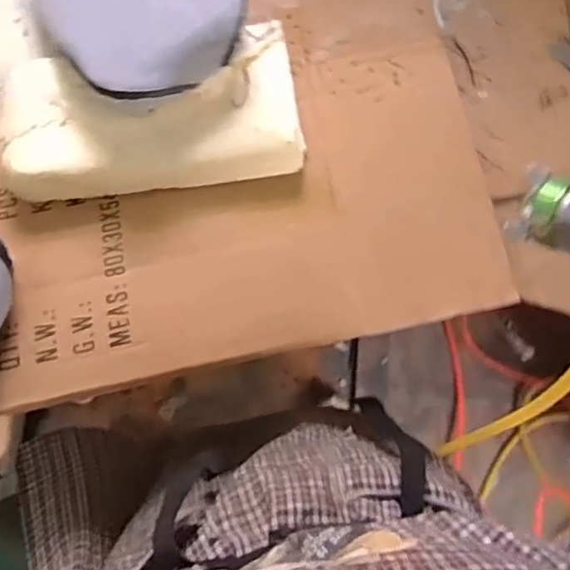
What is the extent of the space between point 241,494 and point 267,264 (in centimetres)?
21.3

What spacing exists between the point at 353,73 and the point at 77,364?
0.392m

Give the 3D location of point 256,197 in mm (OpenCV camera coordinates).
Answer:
(-28, -92, 627)

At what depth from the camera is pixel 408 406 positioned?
1.318 metres

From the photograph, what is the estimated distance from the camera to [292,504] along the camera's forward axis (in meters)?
0.480

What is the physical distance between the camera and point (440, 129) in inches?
23.72

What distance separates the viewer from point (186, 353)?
0.624 meters

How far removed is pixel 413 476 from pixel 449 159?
0.956 feet

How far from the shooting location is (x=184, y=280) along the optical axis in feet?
2.057

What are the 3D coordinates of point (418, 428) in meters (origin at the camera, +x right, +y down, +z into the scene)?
(0.273, 0.274, 1.309)

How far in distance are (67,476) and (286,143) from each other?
503 millimetres

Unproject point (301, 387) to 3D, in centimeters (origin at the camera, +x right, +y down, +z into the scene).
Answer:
(4.0, 19.7, 135.5)

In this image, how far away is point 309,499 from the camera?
488 millimetres

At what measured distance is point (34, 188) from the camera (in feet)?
1.948

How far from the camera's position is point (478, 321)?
4.326 ft

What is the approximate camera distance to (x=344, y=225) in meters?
0.622

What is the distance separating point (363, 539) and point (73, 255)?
0.398 m

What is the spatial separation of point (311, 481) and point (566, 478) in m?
0.971
